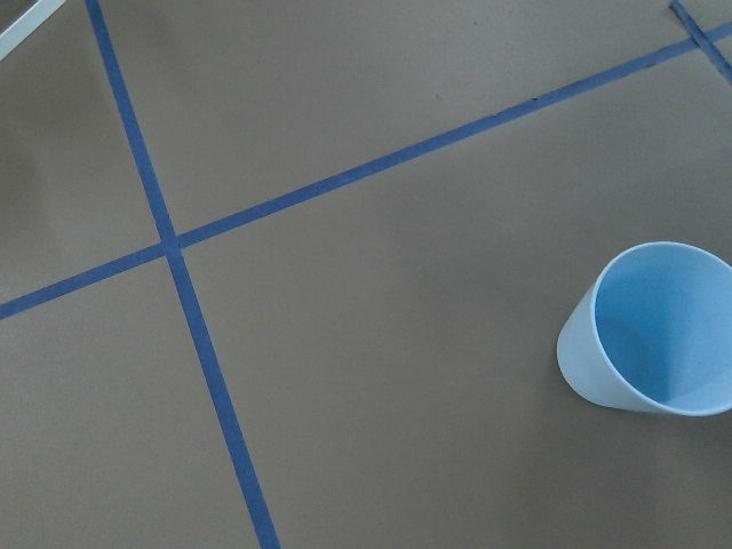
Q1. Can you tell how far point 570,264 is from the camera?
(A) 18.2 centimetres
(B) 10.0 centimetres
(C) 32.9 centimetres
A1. (C)

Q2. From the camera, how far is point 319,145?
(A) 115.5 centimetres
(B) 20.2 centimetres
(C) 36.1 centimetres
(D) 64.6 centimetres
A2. (C)

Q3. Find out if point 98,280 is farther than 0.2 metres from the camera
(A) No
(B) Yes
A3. (B)

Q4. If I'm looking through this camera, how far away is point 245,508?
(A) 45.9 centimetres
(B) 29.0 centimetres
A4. (B)

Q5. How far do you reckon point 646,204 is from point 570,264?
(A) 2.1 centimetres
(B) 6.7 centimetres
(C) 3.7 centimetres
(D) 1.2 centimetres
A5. (B)

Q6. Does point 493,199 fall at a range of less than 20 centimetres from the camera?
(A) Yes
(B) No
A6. (B)

